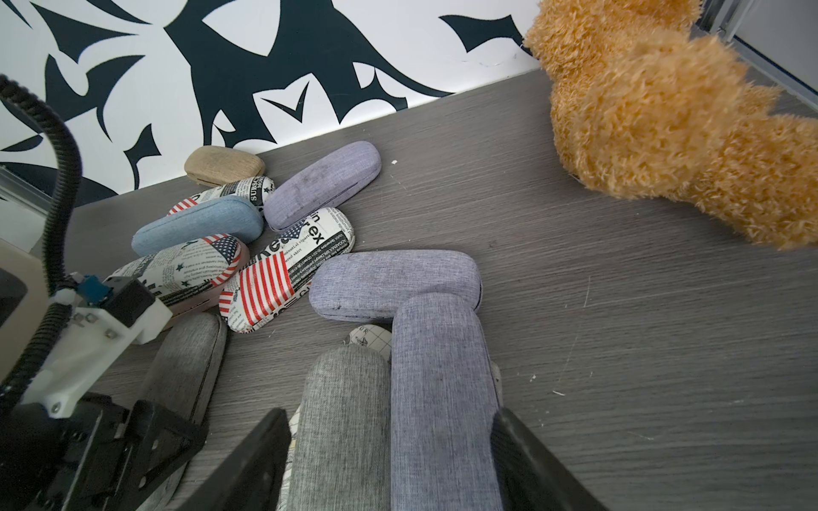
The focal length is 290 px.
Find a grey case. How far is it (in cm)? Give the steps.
Location: (362, 282)
Opposite edges: (310, 290), (480, 279)
Span in the image = √((480 − 310)² + (290 − 279)²) = 170 px
Actual span ≈ 15.1 cm
Distance = focal length × actual span ÷ span in the image = 290 × 15.1 ÷ 170 = 25.8 cm
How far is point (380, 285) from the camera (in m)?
0.244
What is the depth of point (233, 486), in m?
0.063
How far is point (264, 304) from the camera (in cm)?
27.8
